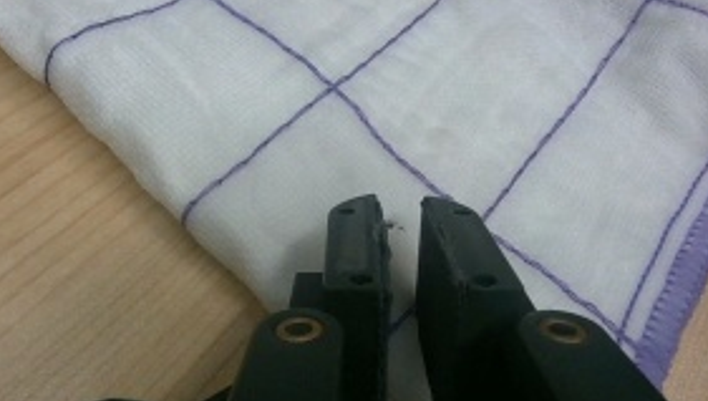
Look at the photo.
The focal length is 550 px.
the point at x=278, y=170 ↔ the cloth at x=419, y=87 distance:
2 inches
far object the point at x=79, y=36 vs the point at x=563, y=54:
The point at x=563, y=54
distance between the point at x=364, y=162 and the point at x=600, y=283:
2 inches
